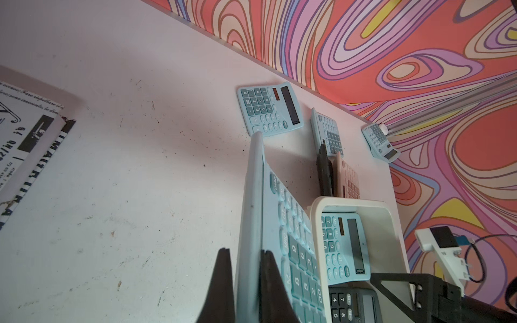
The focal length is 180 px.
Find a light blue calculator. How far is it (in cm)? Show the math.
Pixel: (270, 106)
Edge pixels: (264, 85), (276, 134)
Size in the image = √((276 - 264)² + (134 - 85)²) = 50 px
Physical size ≈ 11.6 cm
Distance from the camera = focal length × physical size / size in the image = 180 × 11.6 / 50 = 41.8 cm
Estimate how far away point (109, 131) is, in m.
0.28
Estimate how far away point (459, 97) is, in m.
0.61
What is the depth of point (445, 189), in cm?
60.3
